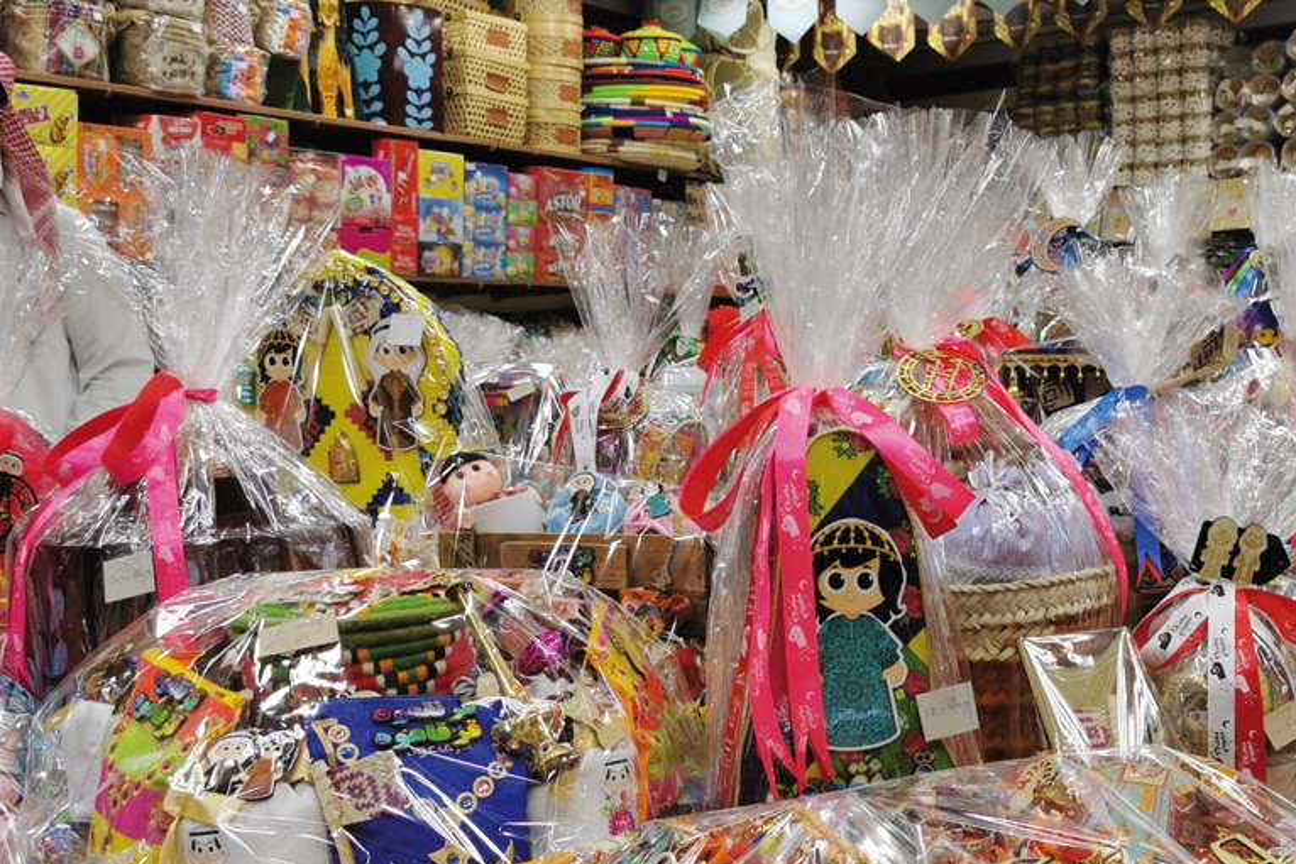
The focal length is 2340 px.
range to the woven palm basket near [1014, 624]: 2.26 metres
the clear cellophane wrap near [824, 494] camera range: 2.17 metres
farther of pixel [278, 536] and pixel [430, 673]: pixel [278, 536]
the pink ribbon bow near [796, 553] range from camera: 2.13 metres
